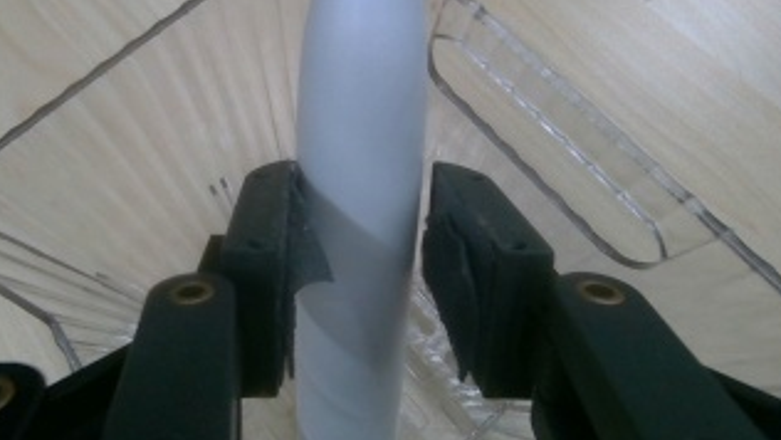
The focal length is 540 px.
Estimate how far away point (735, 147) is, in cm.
21.0
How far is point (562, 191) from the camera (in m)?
0.201
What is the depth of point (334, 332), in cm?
9.3
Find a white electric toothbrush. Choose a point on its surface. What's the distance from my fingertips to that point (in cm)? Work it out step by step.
Where the fingertips would meet: at (355, 199), depth ≈ 11.2 cm
White electric toothbrush: at (362, 75), depth ≈ 8.0 cm
Forward = object depth − fingertip depth = 8.0 − 11.2 = -3.2 cm
Right of the fingertips ≈ -0.2 cm
Down from the fingertips ≈ -2.0 cm
Straight-line distance = √(forward² + right² + down²) = √((-3.2)² + (-0.2)² + (-2.0)²) = 3.8 cm
